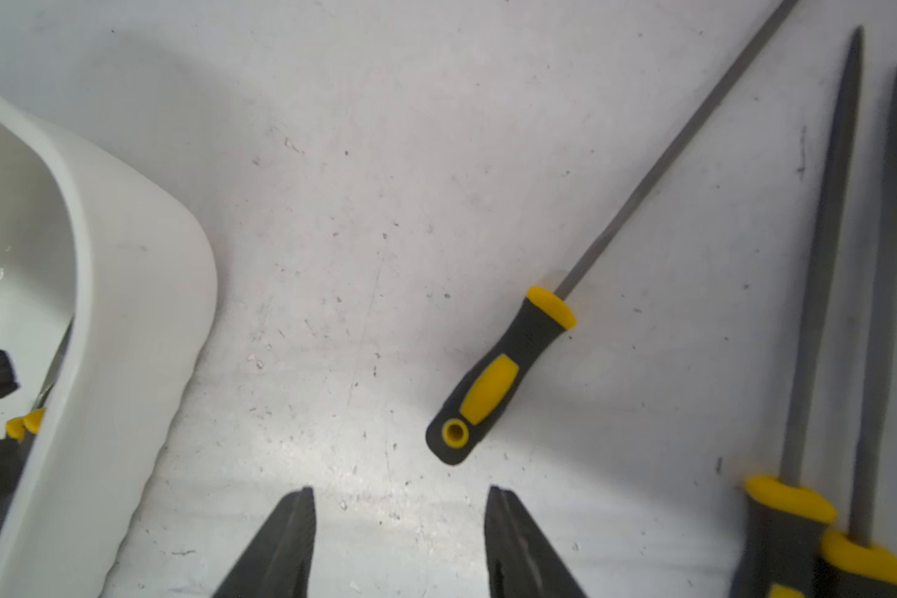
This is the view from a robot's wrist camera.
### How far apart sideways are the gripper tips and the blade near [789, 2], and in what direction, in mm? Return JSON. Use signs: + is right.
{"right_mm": 112}

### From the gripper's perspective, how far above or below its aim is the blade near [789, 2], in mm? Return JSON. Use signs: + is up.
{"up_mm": 101}

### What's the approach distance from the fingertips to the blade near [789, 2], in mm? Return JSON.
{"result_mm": 79}

